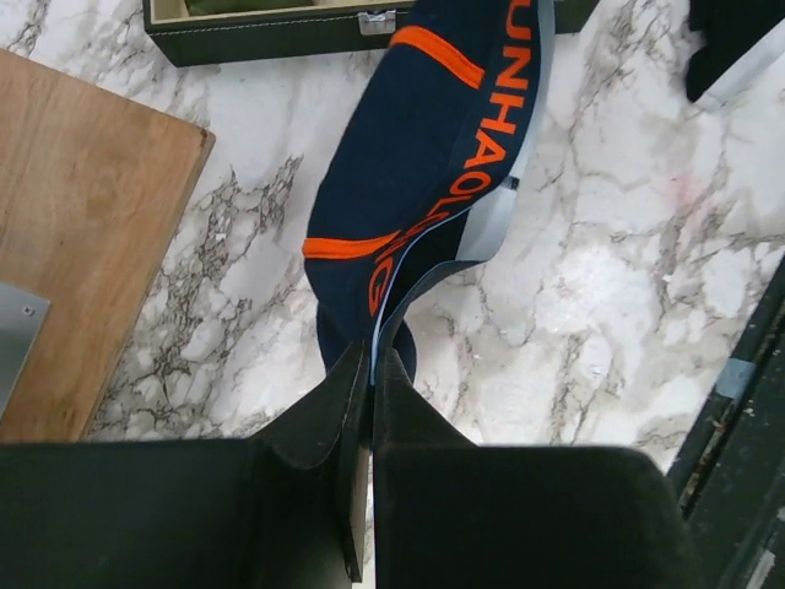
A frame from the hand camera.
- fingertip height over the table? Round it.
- I'd estimate 23 centimeters.
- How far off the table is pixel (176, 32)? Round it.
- Its height is 4 centimeters.
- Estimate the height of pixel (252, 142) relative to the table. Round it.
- It's 0 centimeters up.
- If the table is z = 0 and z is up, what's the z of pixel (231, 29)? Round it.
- It's 4 centimeters up.
